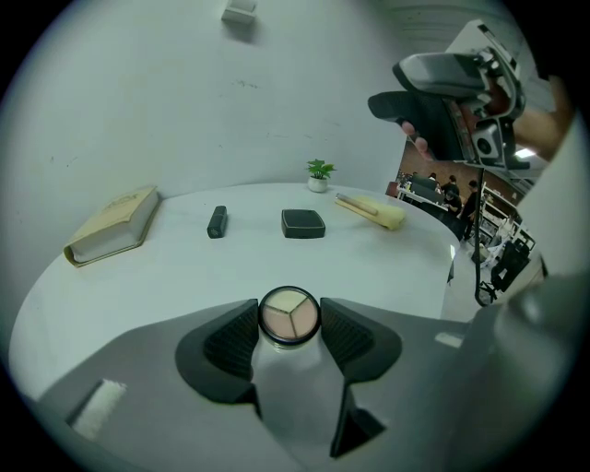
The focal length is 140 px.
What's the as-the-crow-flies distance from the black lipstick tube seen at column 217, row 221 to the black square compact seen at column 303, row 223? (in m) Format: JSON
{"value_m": 0.132}
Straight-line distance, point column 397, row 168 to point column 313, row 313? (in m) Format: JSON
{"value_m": 2.024}
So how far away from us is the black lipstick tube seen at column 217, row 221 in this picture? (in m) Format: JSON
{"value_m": 0.194}
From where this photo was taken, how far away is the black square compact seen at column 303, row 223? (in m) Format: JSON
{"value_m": 0.211}
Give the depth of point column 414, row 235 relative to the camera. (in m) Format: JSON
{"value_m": 0.261}
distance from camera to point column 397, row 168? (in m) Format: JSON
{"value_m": 1.378}
